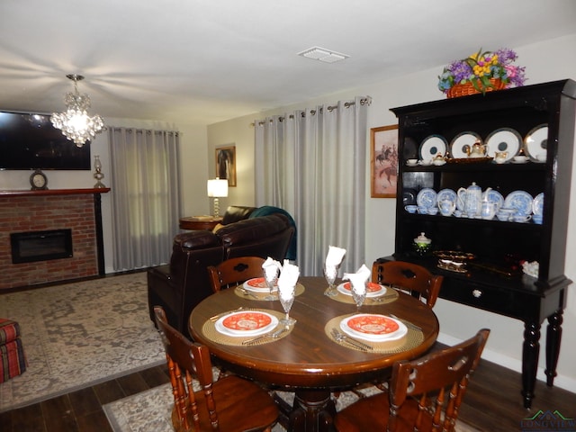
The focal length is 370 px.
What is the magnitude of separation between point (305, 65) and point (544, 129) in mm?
1769

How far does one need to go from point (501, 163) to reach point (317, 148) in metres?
2.10

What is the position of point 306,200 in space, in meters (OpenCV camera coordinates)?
(0.22, -0.19, 4.43)

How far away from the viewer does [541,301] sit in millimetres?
2078

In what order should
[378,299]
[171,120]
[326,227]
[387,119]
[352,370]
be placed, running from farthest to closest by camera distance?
[171,120] → [326,227] → [387,119] → [378,299] → [352,370]

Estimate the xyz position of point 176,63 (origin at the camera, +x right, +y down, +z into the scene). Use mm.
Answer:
(-877, -1204, 2938)

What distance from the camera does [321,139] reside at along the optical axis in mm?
4152

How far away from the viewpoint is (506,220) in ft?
8.09

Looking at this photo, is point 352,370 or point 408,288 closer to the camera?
point 352,370

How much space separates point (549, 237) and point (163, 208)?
5.31 metres

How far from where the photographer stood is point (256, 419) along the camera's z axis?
1484 mm

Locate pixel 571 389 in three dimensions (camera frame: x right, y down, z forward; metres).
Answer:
(1.85, 1.13, 2.43)

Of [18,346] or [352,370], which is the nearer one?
[352,370]

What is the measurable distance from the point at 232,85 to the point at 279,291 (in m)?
2.64

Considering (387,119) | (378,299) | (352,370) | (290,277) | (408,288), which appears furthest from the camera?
(387,119)

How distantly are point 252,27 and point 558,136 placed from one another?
1892mm

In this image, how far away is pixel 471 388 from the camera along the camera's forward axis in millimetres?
2473

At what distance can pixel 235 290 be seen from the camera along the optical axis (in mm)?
2115

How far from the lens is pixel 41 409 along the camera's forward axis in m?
2.29

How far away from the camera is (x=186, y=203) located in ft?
21.5

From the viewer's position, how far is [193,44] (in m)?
2.53

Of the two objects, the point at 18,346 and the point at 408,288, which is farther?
the point at 18,346

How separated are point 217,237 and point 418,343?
190cm
